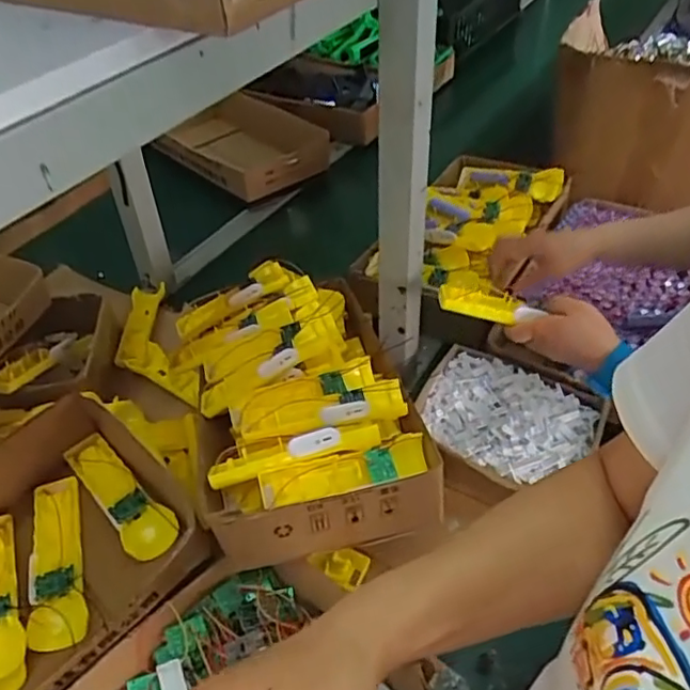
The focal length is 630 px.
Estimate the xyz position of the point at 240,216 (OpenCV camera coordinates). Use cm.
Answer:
(-16.9, -20.9, 103.1)

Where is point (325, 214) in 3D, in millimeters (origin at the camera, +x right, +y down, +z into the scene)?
(-36, -237, 1148)

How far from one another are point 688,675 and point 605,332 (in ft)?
1.539

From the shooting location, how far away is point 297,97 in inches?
43.88

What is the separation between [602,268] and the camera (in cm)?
87.8

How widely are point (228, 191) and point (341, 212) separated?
0.241m

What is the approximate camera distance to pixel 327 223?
3.817 ft

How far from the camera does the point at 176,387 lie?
0.822 m

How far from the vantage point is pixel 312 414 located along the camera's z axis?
61.0 cm

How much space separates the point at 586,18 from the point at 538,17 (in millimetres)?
720

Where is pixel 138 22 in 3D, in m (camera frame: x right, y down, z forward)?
(-0.110, -0.172, 0.338)

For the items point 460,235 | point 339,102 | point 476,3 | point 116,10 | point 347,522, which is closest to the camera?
point 116,10

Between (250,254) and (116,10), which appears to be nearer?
(116,10)

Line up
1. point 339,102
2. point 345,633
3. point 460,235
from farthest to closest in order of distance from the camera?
1. point 339,102
2. point 460,235
3. point 345,633

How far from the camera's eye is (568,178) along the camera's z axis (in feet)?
3.209

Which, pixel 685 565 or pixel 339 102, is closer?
pixel 685 565

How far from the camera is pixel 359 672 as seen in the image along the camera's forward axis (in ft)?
0.906

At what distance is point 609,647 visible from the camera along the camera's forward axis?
248mm

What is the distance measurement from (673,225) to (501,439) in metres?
0.316

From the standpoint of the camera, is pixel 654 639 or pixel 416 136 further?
pixel 416 136

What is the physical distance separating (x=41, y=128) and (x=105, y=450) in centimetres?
42.2

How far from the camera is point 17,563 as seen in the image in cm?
59.3

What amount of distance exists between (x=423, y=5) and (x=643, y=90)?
554mm
